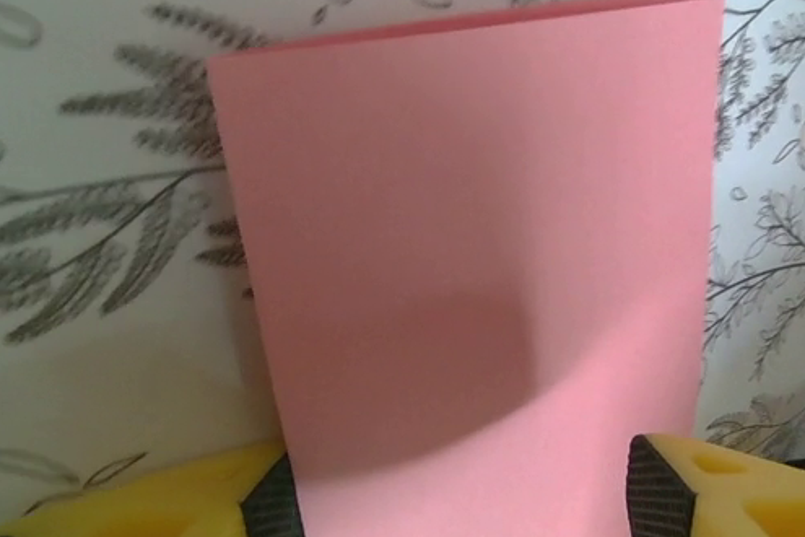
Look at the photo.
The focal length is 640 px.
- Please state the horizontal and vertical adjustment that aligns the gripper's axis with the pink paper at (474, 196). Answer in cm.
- right: 0.1 cm, then up: 3.7 cm
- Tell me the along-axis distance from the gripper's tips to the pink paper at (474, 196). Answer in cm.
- about 1.4 cm
